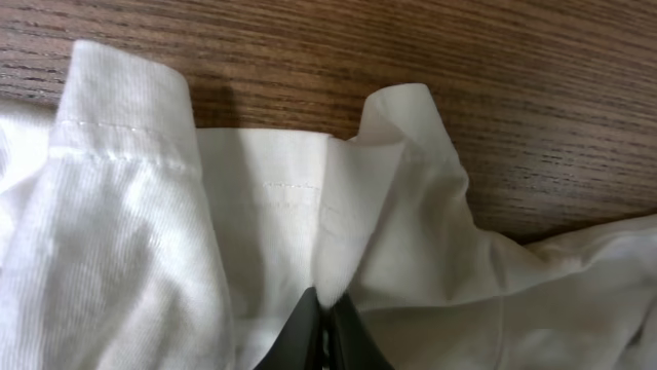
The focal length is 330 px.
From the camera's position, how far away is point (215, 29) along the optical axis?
88mm

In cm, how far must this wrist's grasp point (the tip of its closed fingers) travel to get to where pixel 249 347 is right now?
2.6

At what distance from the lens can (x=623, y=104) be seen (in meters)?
0.114

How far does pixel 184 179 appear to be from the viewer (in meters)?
0.081

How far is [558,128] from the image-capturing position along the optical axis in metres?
0.111

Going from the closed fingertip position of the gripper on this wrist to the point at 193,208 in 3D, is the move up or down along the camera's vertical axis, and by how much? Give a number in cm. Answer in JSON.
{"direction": "up", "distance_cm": 2.8}

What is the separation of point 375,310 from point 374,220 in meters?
0.030

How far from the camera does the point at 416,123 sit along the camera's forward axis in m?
0.093

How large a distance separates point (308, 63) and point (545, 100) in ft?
0.258

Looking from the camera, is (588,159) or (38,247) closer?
(38,247)

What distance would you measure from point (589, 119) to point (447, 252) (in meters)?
0.070

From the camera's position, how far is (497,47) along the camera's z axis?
102 millimetres

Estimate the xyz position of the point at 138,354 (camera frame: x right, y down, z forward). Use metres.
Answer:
(-0.048, 0.042, 0.083)

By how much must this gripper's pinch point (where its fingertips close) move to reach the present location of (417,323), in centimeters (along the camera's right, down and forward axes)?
(2.8, 0.9, 0.8)

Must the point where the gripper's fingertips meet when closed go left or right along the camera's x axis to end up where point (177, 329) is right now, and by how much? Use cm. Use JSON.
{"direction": "left", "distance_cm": 3.9}

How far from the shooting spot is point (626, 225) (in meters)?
0.121

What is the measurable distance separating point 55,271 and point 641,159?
0.186 meters

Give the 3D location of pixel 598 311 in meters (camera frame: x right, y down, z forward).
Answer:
(0.095, 0.045, 0.117)

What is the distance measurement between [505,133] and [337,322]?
8.1 cm

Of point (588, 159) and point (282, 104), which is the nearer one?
point (282, 104)

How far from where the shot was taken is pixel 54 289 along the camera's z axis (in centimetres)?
8.1

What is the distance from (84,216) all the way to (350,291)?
0.071 m

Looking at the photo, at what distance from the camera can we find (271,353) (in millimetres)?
60

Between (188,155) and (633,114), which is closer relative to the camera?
(188,155)

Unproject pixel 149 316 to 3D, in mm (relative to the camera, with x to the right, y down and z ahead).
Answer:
(-46, 33, 84)
